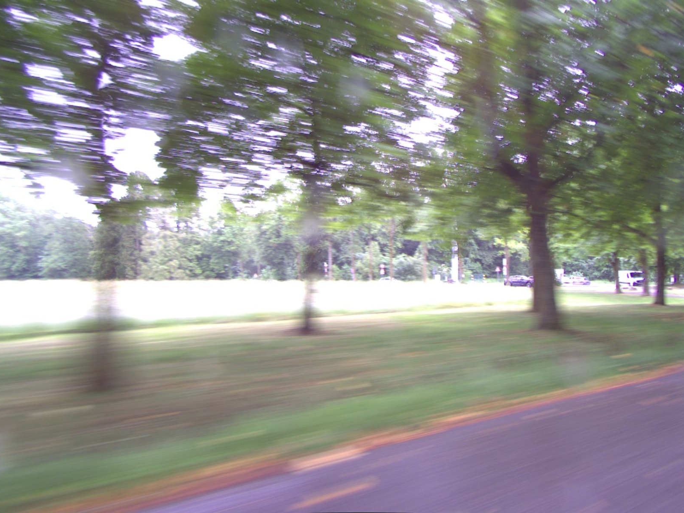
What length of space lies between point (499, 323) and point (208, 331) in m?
7.99

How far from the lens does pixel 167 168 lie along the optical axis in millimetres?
10239

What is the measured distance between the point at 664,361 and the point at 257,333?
840 cm

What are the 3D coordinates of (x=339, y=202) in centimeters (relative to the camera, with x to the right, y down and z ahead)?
(-10, -201, 1633)

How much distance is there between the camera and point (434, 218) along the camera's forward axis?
20305 mm

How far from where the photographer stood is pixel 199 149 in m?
11.5

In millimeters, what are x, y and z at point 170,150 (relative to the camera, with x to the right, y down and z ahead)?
(-4362, -2604, 11012)

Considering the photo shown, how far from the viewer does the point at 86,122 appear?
5.72m

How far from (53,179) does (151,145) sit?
368 centimetres

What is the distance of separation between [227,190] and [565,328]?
37.8 ft

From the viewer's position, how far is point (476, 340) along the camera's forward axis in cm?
892

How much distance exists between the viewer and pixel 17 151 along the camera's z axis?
11.4 meters

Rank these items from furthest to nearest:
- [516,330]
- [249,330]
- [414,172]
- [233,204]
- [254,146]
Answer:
[233,204] > [414,172] > [249,330] > [516,330] > [254,146]

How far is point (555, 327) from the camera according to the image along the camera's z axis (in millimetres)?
9929

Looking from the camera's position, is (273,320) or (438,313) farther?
(438,313)

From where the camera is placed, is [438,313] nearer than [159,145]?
No

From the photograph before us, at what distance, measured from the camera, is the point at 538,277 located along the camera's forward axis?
10.3m

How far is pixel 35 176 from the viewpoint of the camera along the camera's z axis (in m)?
12.4

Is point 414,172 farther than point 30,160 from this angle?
Yes

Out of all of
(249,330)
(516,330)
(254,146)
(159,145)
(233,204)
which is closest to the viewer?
(254,146)

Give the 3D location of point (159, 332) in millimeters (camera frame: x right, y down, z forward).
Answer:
(-4869, 1948, 11514)

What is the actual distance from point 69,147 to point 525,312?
1524cm

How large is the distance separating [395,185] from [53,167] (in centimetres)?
960
